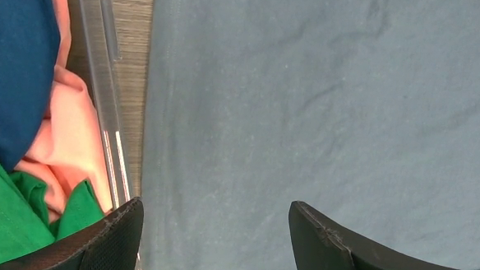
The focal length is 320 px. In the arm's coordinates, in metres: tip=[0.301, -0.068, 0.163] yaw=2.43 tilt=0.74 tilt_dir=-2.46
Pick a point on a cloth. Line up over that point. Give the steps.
Cloth: pixel (10, 32)
Spot straight below the gripper: (193, 161)
Error right in the picture ≈ -0.119 m
Error up in the picture ≈ 0.092 m
Picture right, in the arm's axes = (cos(yaw), sin(yaw)) = (cos(2.43), sin(2.43)) = (-0.757, 0.653)
Picture up, in the arm's axes = (-sin(yaw), cos(yaw)) = (-0.653, -0.757)
Move = error right × picture right + error up × picture up = -0.119 × (-0.757, 0.653) + 0.092 × (-0.653, -0.757) = (0.030, -0.147) m
New position = tip + move = (0.301, -0.068) + (0.030, -0.147) = (0.331, -0.215) m
Length of the move = √(0.030² + (-0.147)²) = 0.150 m
Lined up already (within 0.02 m)? 0.150 ≥ 0.02, so no
